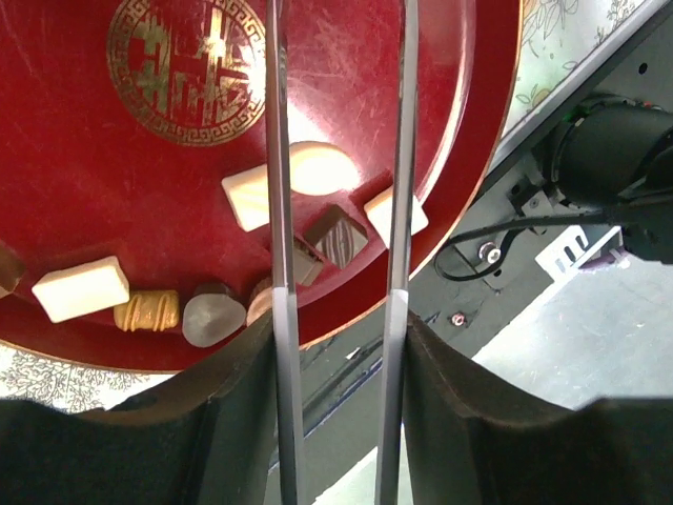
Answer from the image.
Is the round red plate at [81, 104] most distant from the left or right edge of the photo?
1) right
2) left
-> 1
To find the round red plate at [81, 104] in a copy of this photo flipped top-to-bottom, should you look on the left or right?
1) left
2) right
-> 1
